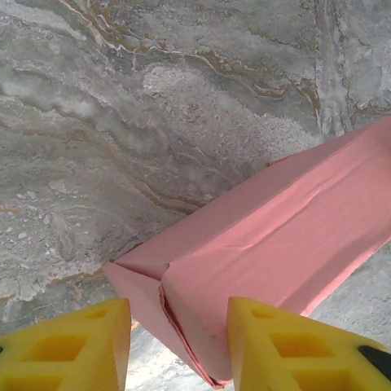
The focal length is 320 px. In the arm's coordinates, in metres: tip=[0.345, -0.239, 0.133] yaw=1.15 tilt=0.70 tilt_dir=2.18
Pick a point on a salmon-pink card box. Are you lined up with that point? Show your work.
Salmon-pink card box: pixel (291, 236)
Where the gripper would land if lowered vertically: (156, 304)
Gap right in the picture ≈ 0.048 m
Gap up in the picture ≈ 0.023 m
Picture right, in the arm's axes = (cos(yaw), sin(yaw)) = (cos(1.15), sin(1.15)) = (0.408, 0.913)
Picture up, in the arm's axes = (-sin(yaw), cos(yaw)) = (-0.913, 0.408)
Move = gap right · picture right + gap up · picture up = 0.048 · (0.408, 0.913) + 0.023 · (-0.913, 0.408) = (-0.001, 0.053) m
Target = tip + move = (0.345, -0.239) + (-0.001, 0.053) = (0.344, -0.186) m
Length of the move = √((-0.001)² + 0.053²) = 0.053 m
Lined up (within 0.02 m)? 0.053 ≥ 0.02, so no
